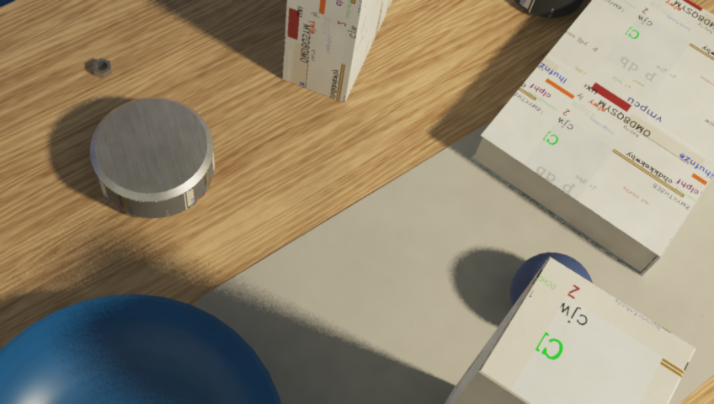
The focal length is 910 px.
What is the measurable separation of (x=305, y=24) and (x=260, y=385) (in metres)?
0.254

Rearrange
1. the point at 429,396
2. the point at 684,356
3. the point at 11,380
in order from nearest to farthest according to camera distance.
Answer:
the point at 684,356 → the point at 11,380 → the point at 429,396

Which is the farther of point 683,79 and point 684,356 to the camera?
point 683,79

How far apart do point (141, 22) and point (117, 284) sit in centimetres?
22.4

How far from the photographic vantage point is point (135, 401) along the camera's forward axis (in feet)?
1.917

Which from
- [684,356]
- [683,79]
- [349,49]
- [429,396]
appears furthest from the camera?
[683,79]

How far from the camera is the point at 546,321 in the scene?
0.407 metres

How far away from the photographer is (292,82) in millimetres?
712

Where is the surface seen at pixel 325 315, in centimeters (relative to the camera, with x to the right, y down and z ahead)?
(-2.2, 7.8, 62.7)

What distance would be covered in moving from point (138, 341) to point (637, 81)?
1.375ft

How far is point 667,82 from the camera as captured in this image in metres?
0.706

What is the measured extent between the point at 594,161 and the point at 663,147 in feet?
0.184

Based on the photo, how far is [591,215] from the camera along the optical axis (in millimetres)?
655

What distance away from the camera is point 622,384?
0.397m

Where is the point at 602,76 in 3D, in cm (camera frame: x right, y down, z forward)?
(19.0, -9.7, 70.3)

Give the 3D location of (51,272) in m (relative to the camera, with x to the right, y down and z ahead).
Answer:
(-0.209, 0.048, 0.622)

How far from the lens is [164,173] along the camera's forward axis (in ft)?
2.055

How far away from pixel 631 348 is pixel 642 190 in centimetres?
27.7

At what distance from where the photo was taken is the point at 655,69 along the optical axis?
0.711 meters

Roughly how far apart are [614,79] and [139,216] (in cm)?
37.2

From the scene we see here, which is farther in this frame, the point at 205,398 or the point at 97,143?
the point at 97,143

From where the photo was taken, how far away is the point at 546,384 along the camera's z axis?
394mm
